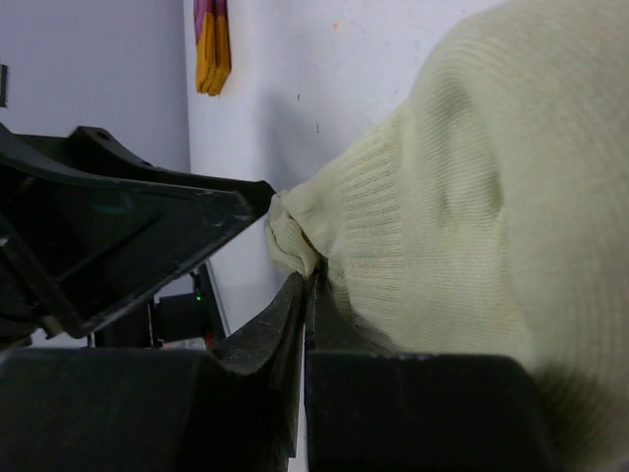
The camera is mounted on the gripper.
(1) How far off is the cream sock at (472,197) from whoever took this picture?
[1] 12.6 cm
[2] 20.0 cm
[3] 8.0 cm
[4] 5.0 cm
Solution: [3]
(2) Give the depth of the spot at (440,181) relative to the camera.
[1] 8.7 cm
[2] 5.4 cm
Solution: [1]
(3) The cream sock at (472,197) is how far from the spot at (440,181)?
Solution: 0.9 cm
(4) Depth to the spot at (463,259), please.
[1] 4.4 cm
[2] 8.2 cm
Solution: [2]
